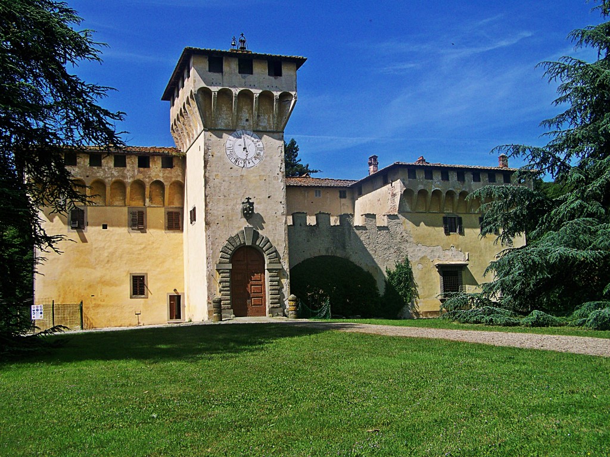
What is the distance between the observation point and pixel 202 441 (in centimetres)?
630

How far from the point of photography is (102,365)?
11086 mm

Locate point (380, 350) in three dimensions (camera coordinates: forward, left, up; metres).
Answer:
(11.85, -1.53, -2.48)

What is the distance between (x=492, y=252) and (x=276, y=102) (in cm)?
1665

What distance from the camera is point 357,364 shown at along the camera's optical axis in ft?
33.7

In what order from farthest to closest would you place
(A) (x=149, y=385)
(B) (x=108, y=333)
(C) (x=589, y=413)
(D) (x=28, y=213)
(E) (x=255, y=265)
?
(E) (x=255, y=265) > (B) (x=108, y=333) > (D) (x=28, y=213) > (A) (x=149, y=385) > (C) (x=589, y=413)

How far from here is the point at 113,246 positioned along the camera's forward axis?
29.9 metres

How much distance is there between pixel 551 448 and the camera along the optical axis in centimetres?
569

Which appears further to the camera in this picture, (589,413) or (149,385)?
(149,385)

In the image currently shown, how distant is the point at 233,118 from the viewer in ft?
89.5

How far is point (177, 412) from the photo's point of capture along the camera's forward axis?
7.43 m

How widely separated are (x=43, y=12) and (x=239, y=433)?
1180cm

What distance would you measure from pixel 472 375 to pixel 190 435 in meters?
4.50

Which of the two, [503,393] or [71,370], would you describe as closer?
[503,393]

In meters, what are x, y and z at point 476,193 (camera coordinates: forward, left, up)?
(24.06, -7.08, 1.46)

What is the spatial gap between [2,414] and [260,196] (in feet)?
66.3

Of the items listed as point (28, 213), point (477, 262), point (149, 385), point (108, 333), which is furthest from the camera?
point (477, 262)

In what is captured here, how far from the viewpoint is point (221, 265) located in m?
26.1

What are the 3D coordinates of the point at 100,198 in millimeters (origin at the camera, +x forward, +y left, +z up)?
(30000, 10504, 1544)

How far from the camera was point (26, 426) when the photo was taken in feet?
22.8

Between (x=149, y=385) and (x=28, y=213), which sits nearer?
(x=149, y=385)

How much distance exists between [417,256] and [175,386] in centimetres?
2618

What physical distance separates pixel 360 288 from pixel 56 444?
82.7 feet
